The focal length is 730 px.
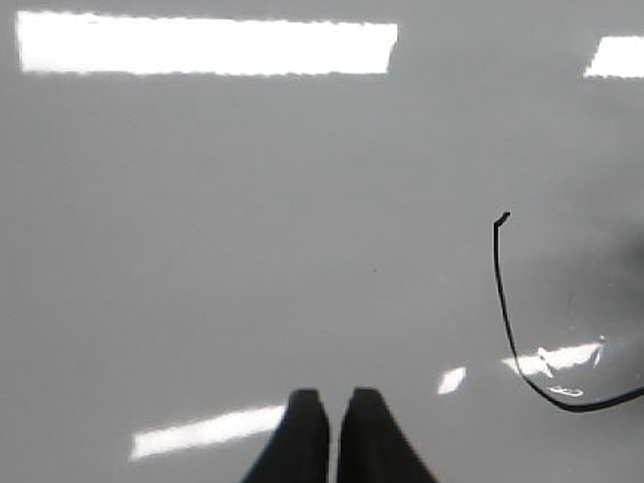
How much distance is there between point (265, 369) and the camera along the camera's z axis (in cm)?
33.6

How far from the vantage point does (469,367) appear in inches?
15.05

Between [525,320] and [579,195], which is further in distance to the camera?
[579,195]

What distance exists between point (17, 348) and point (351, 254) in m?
0.159

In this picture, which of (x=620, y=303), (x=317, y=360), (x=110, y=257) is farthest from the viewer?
(x=620, y=303)

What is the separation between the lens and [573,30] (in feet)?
1.577

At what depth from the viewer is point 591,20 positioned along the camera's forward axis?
0.490m

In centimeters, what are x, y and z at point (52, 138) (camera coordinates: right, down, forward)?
(-11.7, -4.5, 32.4)

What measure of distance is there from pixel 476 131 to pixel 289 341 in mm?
174

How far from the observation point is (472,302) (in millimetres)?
394

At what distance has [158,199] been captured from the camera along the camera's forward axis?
336 millimetres

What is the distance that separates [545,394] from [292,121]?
7.90 inches

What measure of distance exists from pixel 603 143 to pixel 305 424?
0.421 m

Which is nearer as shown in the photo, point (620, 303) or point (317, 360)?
point (317, 360)

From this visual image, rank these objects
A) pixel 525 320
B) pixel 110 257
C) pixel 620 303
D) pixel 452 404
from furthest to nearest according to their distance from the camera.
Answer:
1. pixel 620 303
2. pixel 525 320
3. pixel 452 404
4. pixel 110 257

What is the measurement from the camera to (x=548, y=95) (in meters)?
0.457

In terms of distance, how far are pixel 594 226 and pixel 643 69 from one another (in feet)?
0.437

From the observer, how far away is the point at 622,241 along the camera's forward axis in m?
0.453

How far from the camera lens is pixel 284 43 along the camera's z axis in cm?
38.6

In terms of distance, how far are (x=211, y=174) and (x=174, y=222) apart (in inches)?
1.21

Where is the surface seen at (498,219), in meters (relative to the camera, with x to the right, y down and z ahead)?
(0.101, -0.013, 0.417)

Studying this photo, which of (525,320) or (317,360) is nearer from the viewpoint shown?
(317,360)

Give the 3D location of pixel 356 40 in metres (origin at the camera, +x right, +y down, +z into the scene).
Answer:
(0.019, -0.111, 0.406)
